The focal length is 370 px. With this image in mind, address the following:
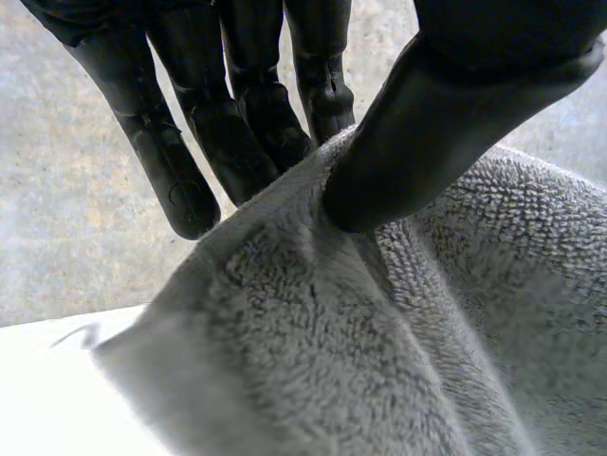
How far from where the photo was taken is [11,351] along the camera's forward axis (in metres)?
0.464

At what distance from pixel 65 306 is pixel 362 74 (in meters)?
0.628

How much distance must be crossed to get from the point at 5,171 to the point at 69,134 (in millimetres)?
94

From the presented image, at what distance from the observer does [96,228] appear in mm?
551

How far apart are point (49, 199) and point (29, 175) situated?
0.039 meters

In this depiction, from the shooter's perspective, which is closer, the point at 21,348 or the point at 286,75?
the point at 21,348

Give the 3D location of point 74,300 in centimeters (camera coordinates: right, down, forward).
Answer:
(-34.8, 10.5, 55.8)

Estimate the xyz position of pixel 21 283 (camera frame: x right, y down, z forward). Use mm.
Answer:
(-405, 75, 527)

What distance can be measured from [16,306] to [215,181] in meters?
0.337

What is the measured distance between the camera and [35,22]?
47.9 cm

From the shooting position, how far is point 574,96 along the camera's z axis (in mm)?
937

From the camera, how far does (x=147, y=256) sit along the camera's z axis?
0.589 m

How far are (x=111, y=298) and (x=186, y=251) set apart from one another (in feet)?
0.440

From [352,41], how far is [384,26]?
3.02 inches

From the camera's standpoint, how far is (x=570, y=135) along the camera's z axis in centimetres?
96.0

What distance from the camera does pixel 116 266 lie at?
57.3cm

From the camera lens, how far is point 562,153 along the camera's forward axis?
0.962m

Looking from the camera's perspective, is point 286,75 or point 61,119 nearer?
point 61,119

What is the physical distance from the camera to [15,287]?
1.720 feet

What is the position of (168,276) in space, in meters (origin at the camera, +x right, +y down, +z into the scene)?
(-0.223, 0.075, 0.608)
